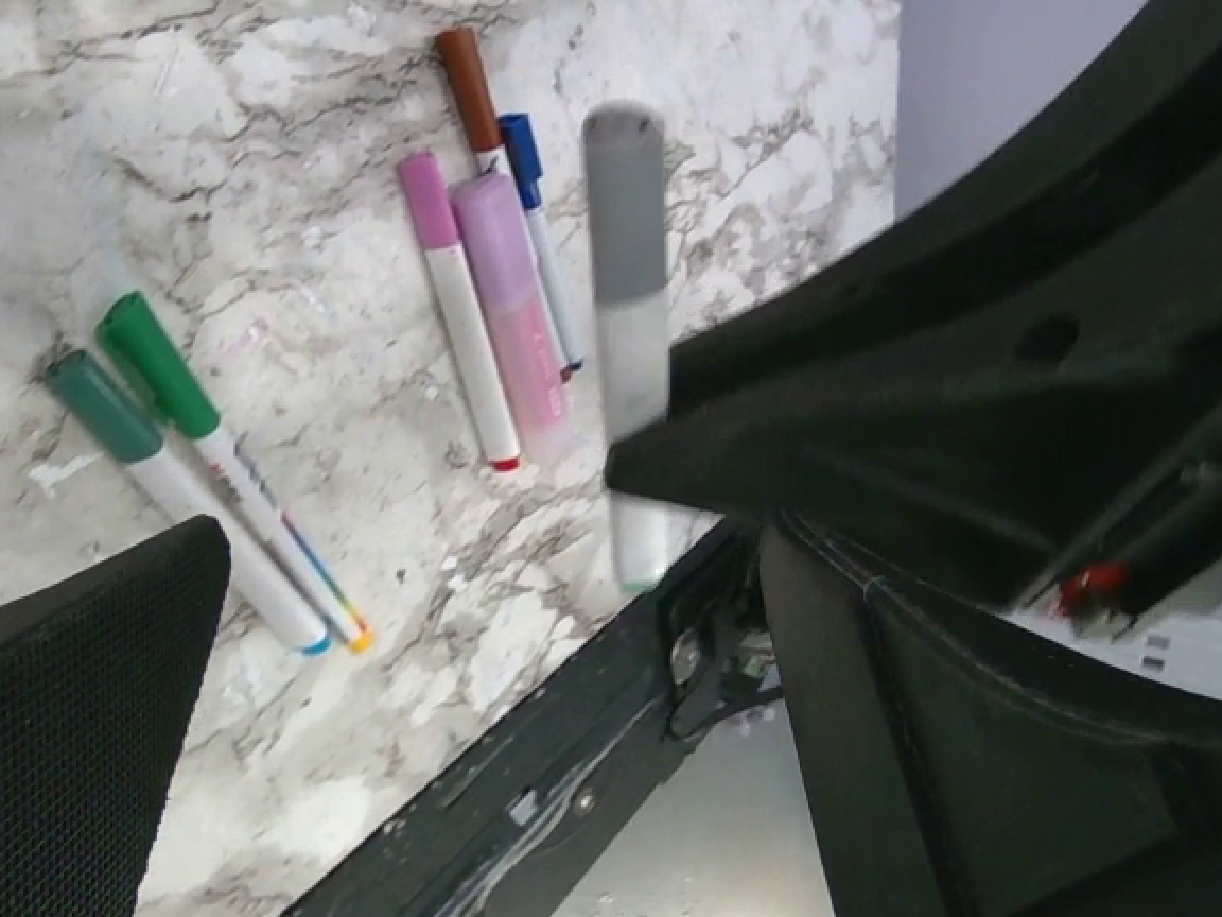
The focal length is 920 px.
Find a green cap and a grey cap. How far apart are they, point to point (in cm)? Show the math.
Green cap: pixel (132, 334), depth ≈ 22.7 cm
Grey cap: pixel (624, 132), depth ≈ 13.1 cm
Gap in the image plane ≈ 11.4 cm
Depth gap = 22.7 − 13.1 = 9.6 cm
Straight-line distance = √(gap in the image plane² + depth gap²) = √(11.4² + 9.6²) = 14.9 cm
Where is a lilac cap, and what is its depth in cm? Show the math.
Location: (425, 189)
Edge pixels: (413, 153), (441, 247)
Apparent span = √((441 − 413)² + (247 − 153)²) = 98 px
Physical span ≈ 3.1 cm
Distance = focal length × physical span ÷ apparent span = 920 × 3.1 ÷ 98 = 29.1 cm
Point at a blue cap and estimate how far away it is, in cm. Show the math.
Location: (518, 136)
Edge pixels: (512, 115), (536, 208)
Apparent span = √((536 − 512)² + (208 − 115)²) = 96 px
Physical span ≈ 3.4 cm
Distance = focal length × physical span ÷ apparent span = 920 × 3.4 ÷ 96 = 32.6 cm
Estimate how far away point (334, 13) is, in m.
0.269
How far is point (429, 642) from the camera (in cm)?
34.7
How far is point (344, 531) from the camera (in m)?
0.305
